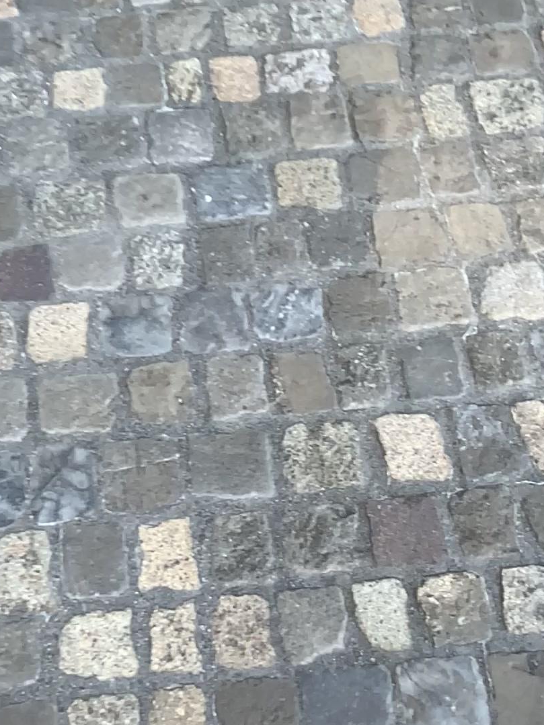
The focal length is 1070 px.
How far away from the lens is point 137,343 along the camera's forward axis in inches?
56.4

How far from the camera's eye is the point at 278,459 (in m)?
1.37

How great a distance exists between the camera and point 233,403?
140 cm

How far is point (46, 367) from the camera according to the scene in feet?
4.63

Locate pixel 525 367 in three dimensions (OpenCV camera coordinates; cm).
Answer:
(34, 1, 145)

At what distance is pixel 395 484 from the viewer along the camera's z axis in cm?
137

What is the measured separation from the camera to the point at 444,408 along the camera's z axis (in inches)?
55.9

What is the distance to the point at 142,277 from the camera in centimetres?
148

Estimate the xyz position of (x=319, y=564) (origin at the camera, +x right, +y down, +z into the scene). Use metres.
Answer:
(0.06, 0.25, 1.31)

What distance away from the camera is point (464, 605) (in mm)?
1297

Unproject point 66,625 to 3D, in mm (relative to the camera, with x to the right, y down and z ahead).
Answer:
(-243, 311, 1260)

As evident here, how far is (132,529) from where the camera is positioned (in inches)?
51.7
